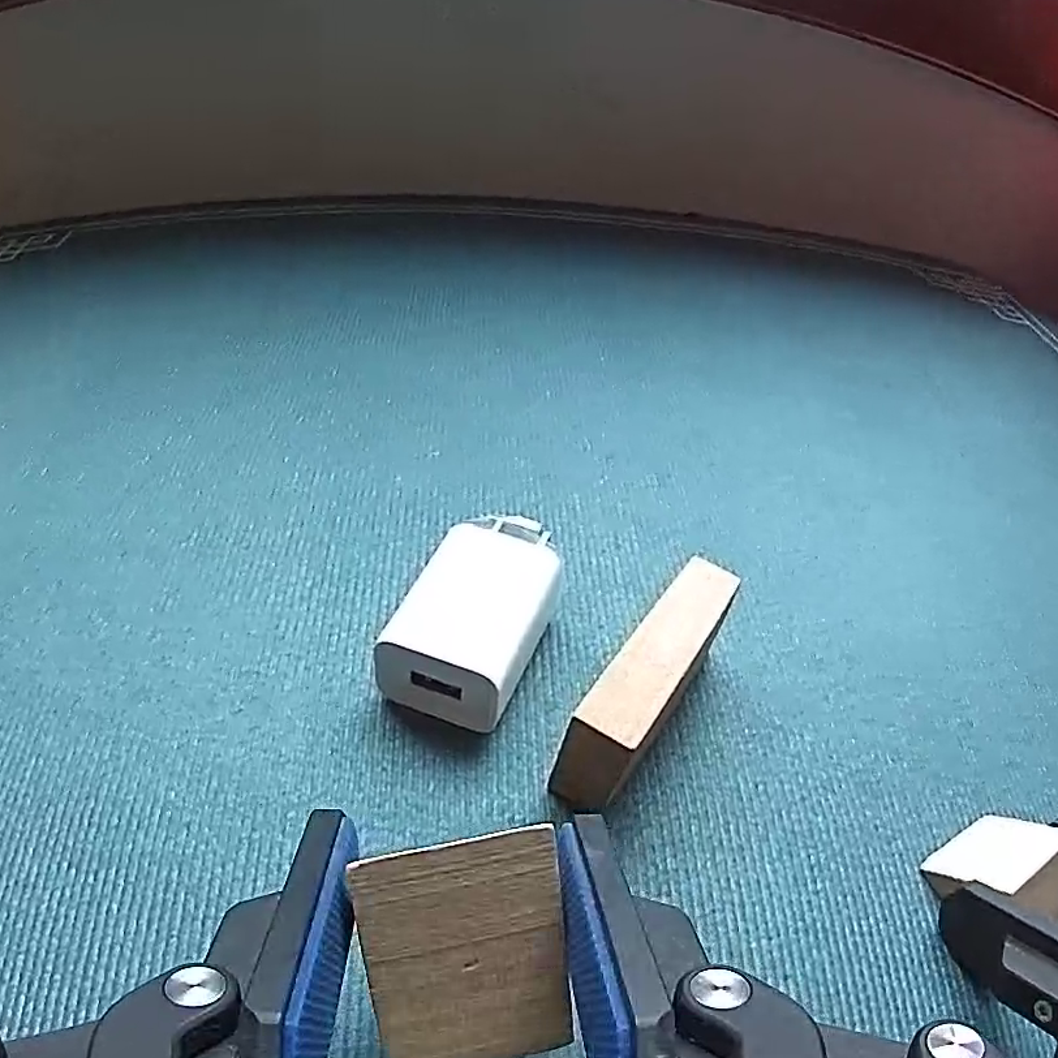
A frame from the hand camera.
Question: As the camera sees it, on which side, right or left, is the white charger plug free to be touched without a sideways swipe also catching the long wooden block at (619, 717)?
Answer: left

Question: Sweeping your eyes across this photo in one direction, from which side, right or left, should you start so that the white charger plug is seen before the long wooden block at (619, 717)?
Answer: left

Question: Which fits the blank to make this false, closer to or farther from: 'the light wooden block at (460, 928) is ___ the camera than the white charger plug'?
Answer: farther from

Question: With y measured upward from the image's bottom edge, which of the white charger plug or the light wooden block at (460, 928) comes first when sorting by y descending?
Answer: the white charger plug

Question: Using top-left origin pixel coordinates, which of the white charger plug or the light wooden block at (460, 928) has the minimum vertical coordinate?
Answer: the white charger plug

